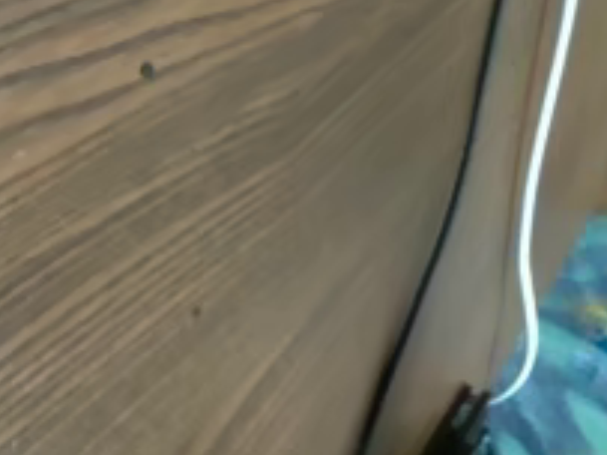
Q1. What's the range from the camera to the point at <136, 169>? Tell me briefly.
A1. Estimated at 23.4 centimetres.

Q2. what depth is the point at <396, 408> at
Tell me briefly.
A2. 49.7 centimetres.

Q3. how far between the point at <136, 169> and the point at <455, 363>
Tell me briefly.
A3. Around 39.3 centimetres, point to point.

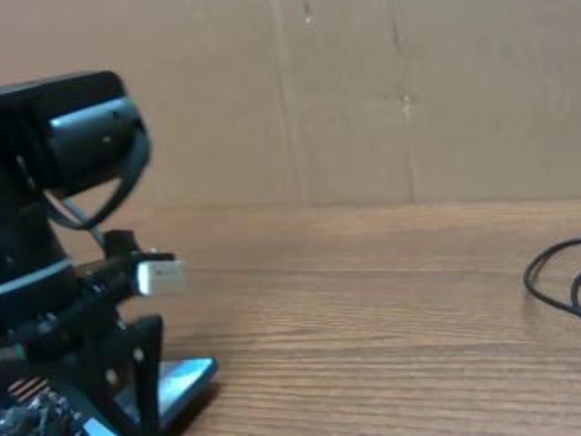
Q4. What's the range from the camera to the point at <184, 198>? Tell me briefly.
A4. Estimated at 79.6 centimetres.

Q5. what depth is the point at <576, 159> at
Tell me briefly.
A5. 55.1 centimetres.

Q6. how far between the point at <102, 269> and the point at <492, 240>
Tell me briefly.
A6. Around 35.8 centimetres, point to point.

